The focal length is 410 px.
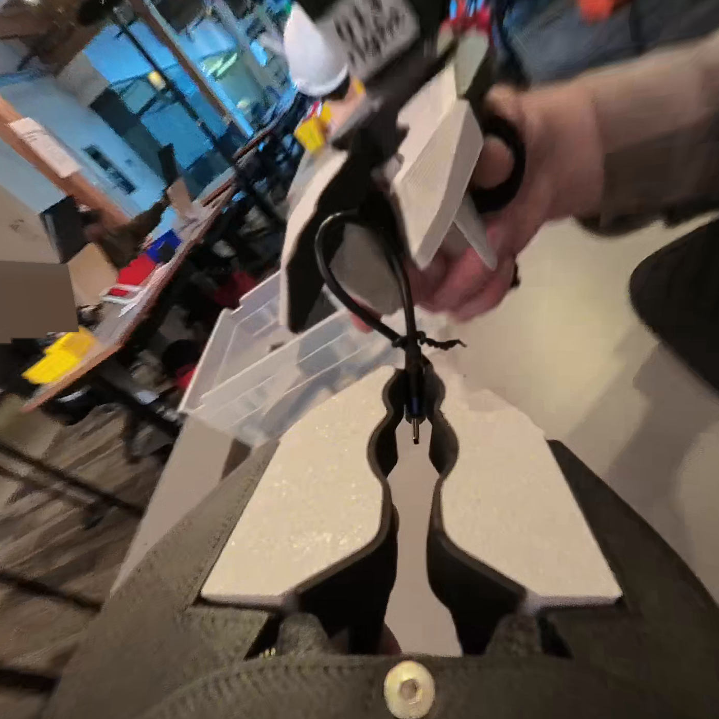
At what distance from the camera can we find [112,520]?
2611 millimetres

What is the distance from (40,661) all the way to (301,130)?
9.014ft

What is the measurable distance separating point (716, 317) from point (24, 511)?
4.74 m

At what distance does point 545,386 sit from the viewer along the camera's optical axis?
0.32 m

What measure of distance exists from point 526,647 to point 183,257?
319.1 centimetres

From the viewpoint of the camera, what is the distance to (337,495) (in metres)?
0.08

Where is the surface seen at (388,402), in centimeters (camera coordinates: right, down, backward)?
(0.9, 1.2, -10.8)

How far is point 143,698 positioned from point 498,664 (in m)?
0.04

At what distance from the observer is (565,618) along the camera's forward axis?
0.05m

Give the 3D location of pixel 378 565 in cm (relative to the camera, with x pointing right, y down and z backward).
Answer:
(0.4, 3.5, -6.6)

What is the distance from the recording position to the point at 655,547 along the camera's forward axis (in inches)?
2.37

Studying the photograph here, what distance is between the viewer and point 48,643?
2081 mm

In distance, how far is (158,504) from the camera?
0.59 metres

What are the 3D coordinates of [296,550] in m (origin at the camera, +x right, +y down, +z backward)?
(-0.010, 0.033, -0.068)

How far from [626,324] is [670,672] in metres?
0.33

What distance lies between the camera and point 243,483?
0.08 m

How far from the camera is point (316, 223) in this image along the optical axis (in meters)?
0.17
